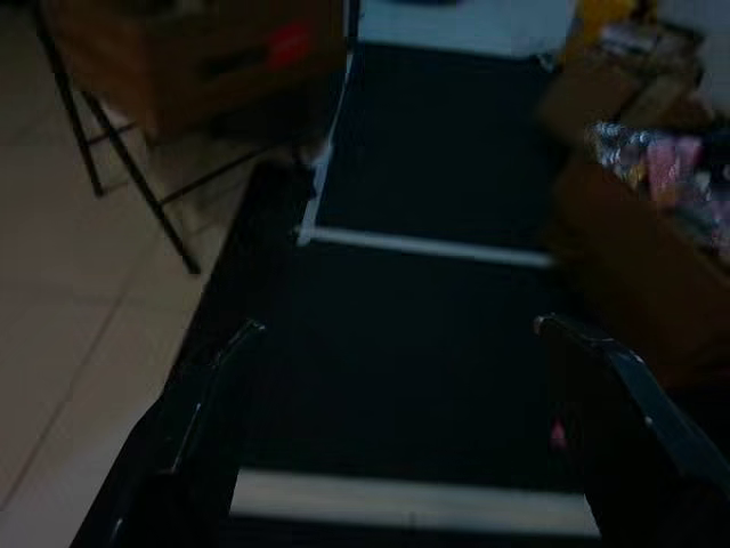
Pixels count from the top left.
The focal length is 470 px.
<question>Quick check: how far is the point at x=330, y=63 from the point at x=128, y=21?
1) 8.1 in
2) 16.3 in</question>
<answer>2</answer>
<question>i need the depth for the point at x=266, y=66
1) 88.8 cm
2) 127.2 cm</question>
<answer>1</answer>
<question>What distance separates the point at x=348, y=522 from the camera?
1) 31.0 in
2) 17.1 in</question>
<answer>1</answer>
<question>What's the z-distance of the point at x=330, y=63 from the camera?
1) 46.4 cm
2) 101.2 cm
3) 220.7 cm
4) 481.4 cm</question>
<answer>2</answer>
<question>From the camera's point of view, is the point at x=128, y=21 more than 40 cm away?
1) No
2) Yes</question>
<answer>2</answer>
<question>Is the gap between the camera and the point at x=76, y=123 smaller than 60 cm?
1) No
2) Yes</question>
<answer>1</answer>
